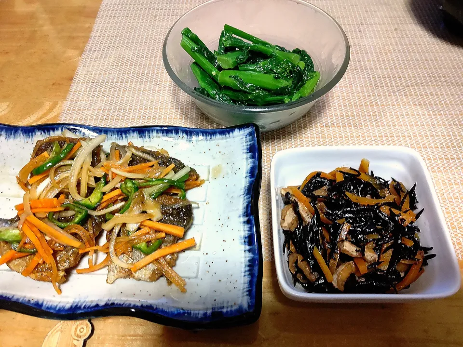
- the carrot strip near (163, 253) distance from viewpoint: 25.3 cm
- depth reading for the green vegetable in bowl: 32.5 cm
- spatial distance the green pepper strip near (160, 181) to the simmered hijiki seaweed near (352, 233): 13.9 cm
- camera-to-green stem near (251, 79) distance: 31.6 cm
